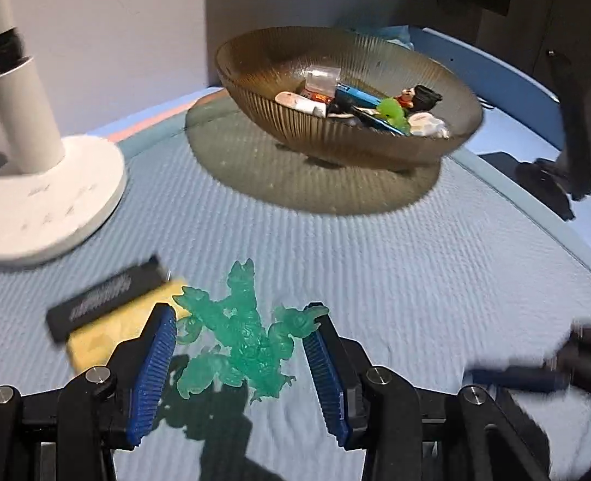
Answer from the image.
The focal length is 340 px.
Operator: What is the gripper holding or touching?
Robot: A green, irregularly shaped rubbery object is between its fingers, though it isn't clear whether it is gripped.
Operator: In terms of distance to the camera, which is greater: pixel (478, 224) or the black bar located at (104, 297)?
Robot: That's pixel (478, 224).
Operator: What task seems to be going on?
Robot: The gripper seems to be picking up a small item, perhaps to put it in the bowl.
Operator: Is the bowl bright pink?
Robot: No, it's a see-through brown.
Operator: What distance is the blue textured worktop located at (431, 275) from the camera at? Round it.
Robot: It's 23 centimetres away.
